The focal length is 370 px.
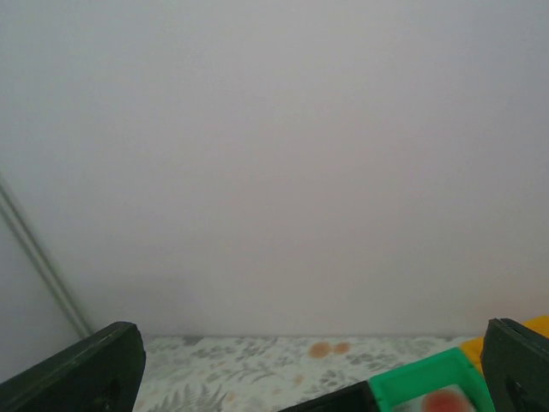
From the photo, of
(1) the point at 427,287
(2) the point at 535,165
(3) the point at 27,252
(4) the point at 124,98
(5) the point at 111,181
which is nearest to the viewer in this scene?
(2) the point at 535,165

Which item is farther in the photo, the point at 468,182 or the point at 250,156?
the point at 250,156

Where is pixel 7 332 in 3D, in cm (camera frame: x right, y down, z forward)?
(-56.1, 26.7, 82.5)

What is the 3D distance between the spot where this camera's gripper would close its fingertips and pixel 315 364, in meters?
0.56

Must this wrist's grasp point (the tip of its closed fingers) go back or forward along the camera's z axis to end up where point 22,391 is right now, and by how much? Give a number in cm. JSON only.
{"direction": "back", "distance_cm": 3.0}

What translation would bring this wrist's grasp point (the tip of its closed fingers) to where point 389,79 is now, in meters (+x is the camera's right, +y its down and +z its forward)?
(0.131, -0.191, 0.348)

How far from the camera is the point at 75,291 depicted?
0.93 metres

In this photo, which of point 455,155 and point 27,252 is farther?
point 27,252

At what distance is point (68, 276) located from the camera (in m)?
0.91

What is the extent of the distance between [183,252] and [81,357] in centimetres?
66.1

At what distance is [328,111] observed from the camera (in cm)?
49.1

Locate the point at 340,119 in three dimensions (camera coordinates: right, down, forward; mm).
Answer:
(89, -116, 489)

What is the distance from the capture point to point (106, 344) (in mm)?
85

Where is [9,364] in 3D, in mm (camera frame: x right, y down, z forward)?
(-552, 331, 817)

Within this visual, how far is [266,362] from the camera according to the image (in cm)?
65.7

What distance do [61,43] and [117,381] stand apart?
2.271 ft

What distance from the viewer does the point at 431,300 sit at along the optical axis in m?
0.55

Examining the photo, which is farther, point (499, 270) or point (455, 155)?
point (499, 270)

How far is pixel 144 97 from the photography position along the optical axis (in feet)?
1.99

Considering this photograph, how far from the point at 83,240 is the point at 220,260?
340mm

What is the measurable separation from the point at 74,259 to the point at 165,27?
58.2 cm

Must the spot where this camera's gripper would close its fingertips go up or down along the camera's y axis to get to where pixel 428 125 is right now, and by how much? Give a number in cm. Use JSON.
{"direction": "up", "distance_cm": 13.5}

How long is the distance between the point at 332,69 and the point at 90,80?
41.4 centimetres

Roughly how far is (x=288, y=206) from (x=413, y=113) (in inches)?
9.16

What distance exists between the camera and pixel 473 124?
1.387 feet

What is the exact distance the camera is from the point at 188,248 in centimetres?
71.0

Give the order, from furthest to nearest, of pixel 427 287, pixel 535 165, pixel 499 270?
pixel 427 287
pixel 499 270
pixel 535 165
